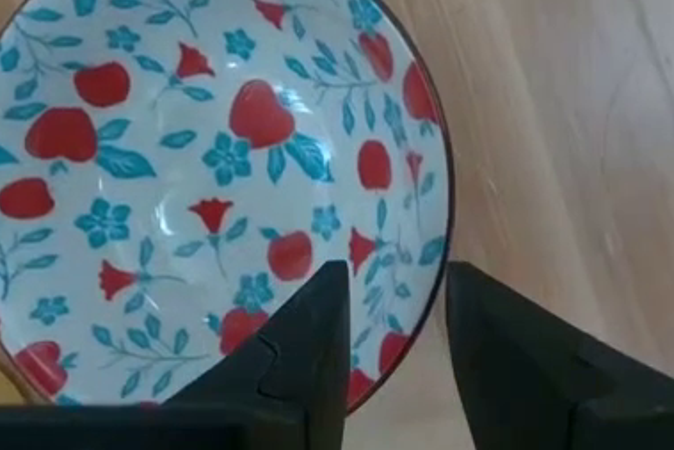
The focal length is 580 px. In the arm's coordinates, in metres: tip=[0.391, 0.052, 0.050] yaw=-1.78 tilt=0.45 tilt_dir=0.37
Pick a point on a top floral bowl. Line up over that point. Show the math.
Top floral bowl: pixel (207, 144)
Spot straight below the gripper: (433, 249)
Gap right in the picture ≈ -0.066 m
Gap up in the picture ≈ 0.031 m
Picture right, in the arm's axes = (cos(yaw), sin(yaw)) = (cos(-1.78), sin(-1.78)) = (-0.208, -0.978)
Picture up, in the arm's axes = (-sin(yaw), cos(yaw)) = (0.978, -0.208)
Move = gap right × picture right + gap up × picture up = -0.066 × (-0.208, -0.978) + 0.031 × (0.978, -0.208) = (0.044, 0.058) m
Goal = tip + move = (0.391, 0.052) + (0.044, 0.058) = (0.435, 0.110) m
Length of the move = √(0.044² + 0.058²) = 0.073 m
Lined up before the move (within 0.02 m)? 0.073 ≥ 0.02, so no
